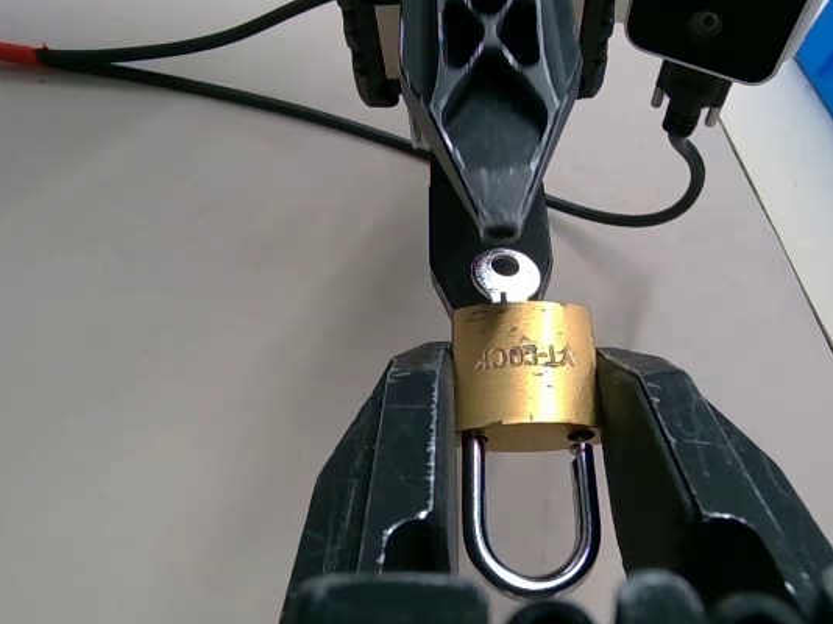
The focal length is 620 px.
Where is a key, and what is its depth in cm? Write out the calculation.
Pixel: (506, 280)
Edge pixels: (471, 275), (540, 275)
Span in pixels = 540 - 471 = 69 px
Physical span ≈ 1.3 cm
Distance from the camera = focal length × physical span / span in pixels = 620 × 1.3 / 69 = 11.7 cm
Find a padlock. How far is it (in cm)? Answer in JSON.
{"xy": [523, 375], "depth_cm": 9.7}
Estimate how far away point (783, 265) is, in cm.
32.4
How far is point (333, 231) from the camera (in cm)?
24.0
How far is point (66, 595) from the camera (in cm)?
14.9
